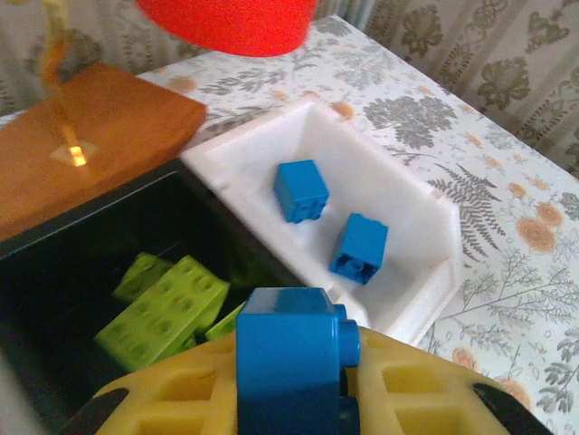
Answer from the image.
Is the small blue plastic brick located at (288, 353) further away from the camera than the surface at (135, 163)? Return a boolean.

false

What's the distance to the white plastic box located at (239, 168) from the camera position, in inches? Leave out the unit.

10.0

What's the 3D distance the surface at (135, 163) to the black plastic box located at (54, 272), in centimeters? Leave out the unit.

12.3

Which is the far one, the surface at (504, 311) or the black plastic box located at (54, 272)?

surface at (504, 311)

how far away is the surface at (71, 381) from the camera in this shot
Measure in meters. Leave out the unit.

0.173

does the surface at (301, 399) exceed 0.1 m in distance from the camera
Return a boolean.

false

